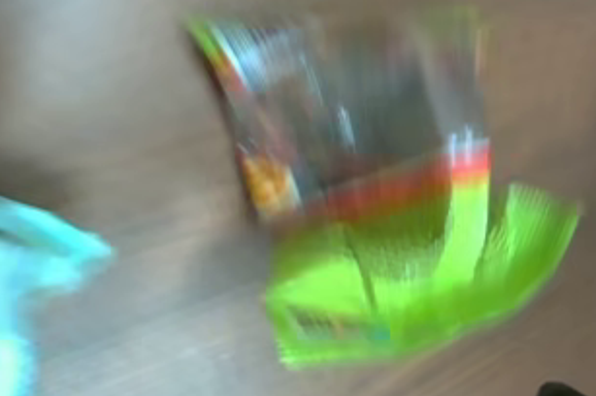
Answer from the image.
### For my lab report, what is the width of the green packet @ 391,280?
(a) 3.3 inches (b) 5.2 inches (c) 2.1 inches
(c) 2.1 inches

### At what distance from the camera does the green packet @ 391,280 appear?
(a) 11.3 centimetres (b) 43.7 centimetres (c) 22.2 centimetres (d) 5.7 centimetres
(c) 22.2 centimetres

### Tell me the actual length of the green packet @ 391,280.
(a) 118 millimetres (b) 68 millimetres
(a) 118 millimetres

